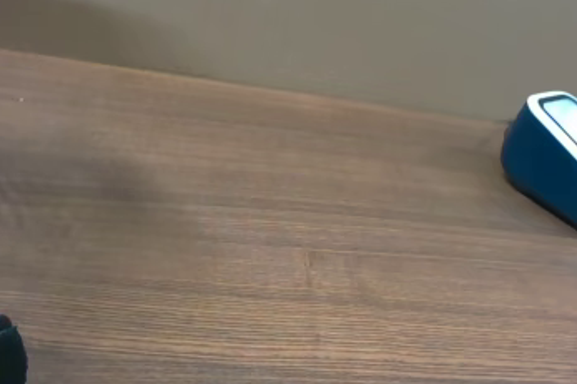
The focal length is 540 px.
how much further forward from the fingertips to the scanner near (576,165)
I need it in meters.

0.345 meters

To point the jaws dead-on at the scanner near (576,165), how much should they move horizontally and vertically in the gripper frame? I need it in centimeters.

23.5 centimeters to the right, 14.2 centimeters down

